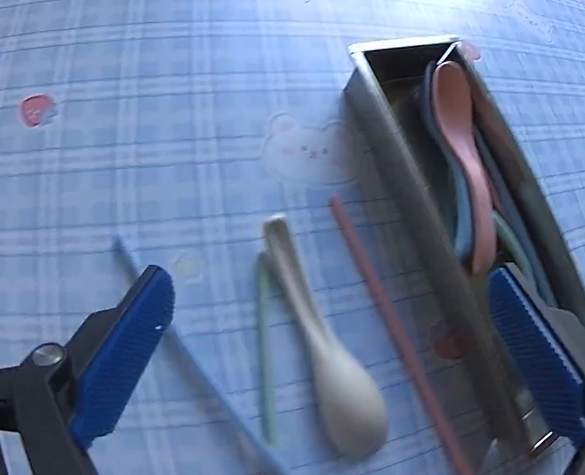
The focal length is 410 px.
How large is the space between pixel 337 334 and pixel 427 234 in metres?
0.079

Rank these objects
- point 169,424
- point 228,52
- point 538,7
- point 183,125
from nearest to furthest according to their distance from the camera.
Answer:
point 169,424
point 183,125
point 228,52
point 538,7

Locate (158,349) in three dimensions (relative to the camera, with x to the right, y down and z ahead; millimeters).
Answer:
(-73, 63, 215)

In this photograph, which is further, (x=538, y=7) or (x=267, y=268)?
(x=538, y=7)

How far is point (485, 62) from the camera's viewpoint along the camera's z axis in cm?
32.4

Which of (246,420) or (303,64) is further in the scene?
(303,64)

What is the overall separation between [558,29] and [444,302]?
0.381 meters

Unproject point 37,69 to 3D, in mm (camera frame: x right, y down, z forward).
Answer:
(-185, -108, 237)

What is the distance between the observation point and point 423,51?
0.268m

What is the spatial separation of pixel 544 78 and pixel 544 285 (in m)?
0.230

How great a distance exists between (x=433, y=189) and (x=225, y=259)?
0.485 feet

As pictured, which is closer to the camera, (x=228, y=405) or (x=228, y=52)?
(x=228, y=405)

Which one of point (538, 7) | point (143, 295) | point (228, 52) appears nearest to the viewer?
point (143, 295)

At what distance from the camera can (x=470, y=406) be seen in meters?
0.238

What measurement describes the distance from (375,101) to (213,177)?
109mm

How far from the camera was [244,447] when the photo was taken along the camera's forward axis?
209 mm

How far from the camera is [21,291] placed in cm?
20.4

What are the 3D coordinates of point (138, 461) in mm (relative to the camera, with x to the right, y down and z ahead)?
(-86, 127, 195)

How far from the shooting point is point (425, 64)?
0.287 meters

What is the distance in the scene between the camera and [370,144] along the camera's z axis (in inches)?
10.68

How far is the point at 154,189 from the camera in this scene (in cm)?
23.7

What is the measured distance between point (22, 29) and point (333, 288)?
0.297 meters

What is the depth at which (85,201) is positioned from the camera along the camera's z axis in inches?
8.87
